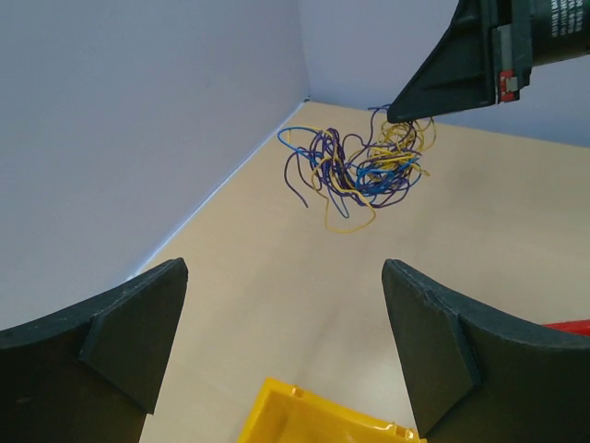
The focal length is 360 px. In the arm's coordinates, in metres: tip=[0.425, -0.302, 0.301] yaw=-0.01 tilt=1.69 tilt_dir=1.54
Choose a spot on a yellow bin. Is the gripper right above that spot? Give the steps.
Yellow bin: at (288, 414)
Going straight down, the gripper lands: below the image
Gap right in the image ≈ -0.041 m
Gap up in the image ≈ 0.028 m
Image right, in the arm's axes = (cos(yaw), sin(yaw)) = (cos(-0.01), sin(-0.01)) = (1.000, -0.010)
Image up, in the arm's axes = (-sin(yaw), cos(yaw)) = (0.010, 1.000)
Move = gap right × image right + gap up × image up = -0.041 × (1.000, -0.010) + 0.028 × (0.010, 1.000) = (-0.041, 0.028) m
New position = tip + move = (0.425, -0.302) + (-0.041, 0.028) = (0.384, -0.274) m
Length of the move = √((-0.041)² + 0.028²) = 0.050 m
Lined up (within 0.02 m)? 0.050 ≥ 0.02, so no
